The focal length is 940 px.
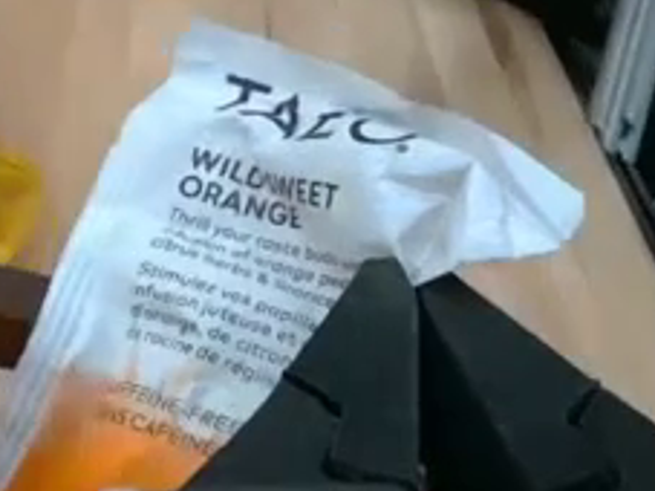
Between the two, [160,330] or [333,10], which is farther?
[333,10]

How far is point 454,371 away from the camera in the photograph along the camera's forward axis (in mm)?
83

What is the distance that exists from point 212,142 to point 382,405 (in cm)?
5.3

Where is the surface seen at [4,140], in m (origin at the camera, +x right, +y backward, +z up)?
(-0.077, -0.223, 0.026)

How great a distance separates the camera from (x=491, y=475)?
0.073 meters

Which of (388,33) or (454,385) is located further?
(388,33)

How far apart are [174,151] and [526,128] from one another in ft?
1.005

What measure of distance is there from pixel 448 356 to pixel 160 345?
3.9 centimetres

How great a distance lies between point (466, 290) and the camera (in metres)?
0.099

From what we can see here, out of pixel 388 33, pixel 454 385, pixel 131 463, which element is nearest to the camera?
pixel 454 385

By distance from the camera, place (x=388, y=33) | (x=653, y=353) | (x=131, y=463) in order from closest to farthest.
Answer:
(x=131, y=463) → (x=653, y=353) → (x=388, y=33)

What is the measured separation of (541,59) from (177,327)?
1.303ft

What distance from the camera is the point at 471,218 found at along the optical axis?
0.103 meters

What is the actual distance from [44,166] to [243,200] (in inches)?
5.01

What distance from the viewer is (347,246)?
108mm

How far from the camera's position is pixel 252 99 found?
0.118m

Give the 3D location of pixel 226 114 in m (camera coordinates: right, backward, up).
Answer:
(-0.013, -0.117, 0.017)

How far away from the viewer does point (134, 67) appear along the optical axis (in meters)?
0.272

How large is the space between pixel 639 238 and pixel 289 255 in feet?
1.029

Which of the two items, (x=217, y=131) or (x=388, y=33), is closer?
(x=217, y=131)

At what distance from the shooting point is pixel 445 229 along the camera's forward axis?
0.104 m

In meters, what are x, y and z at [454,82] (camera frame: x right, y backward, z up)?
(0.054, -0.392, 0.070)

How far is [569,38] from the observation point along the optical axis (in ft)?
1.624
